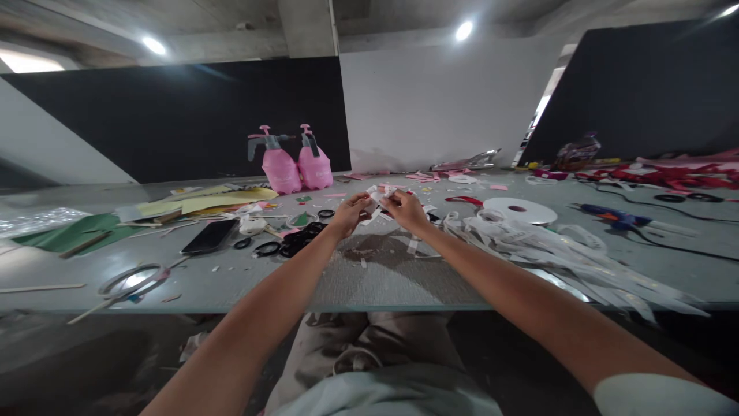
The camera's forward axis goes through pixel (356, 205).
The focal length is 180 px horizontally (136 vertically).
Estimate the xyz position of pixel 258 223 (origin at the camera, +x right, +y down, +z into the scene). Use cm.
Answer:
(-25.2, 6.0, 46.8)

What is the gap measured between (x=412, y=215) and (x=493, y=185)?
0.571m

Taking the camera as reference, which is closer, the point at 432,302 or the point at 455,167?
the point at 432,302

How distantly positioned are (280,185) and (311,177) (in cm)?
12.6

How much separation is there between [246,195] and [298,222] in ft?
1.231

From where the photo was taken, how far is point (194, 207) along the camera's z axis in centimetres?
63.5

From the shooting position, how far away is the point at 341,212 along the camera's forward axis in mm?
370

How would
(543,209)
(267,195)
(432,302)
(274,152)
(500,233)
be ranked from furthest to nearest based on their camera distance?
(267,195), (274,152), (543,209), (500,233), (432,302)

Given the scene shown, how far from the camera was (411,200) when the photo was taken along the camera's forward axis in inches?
13.85

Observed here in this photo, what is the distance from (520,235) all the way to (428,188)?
38.2cm

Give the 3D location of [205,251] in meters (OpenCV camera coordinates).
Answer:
(-0.340, 0.135, 0.411)

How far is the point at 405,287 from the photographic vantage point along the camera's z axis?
294 mm

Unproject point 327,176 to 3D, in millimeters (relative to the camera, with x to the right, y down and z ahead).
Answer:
(-119, -162, 752)

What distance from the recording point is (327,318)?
16.04 inches

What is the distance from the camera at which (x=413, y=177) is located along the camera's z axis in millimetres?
858

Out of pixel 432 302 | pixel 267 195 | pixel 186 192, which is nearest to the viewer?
pixel 432 302

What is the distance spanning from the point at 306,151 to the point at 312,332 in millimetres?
705

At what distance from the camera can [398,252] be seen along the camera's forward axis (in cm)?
37.2

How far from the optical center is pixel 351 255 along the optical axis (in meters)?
0.371

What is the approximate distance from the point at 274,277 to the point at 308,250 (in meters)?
0.070

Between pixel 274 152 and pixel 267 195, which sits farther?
pixel 267 195

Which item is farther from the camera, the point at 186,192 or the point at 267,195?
the point at 186,192

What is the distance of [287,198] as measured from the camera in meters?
0.697
